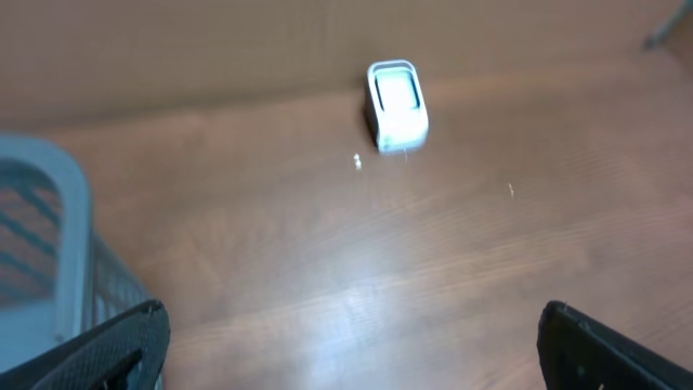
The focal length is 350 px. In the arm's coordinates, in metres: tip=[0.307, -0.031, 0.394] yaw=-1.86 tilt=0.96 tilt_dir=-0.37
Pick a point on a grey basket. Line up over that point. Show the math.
Grey basket: pixel (68, 285)
Going straight down, the gripper lands at: (305, 373)
Gap right in the image ≈ -0.154 m
Gap up in the image ≈ 0.038 m
Image right, in the arm's axes = (cos(yaw), sin(yaw)) = (cos(-1.86), sin(-1.86)) = (-0.285, -0.958)
Image up, in the arm's axes = (-sin(yaw), cos(yaw)) = (0.958, -0.285)
Move = gap right × image right + gap up × image up = -0.154 × (-0.285, -0.958) + 0.038 × (0.958, -0.285) = (0.080, 0.137) m
New position = tip + move = (0.307, -0.031) + (0.080, 0.137) = (0.387, 0.106) m
Distance to move = √(0.080² + 0.137²) = 0.159 m
Lined up before moving (within 0.02 m)? 0.159 ≥ 0.02, so no
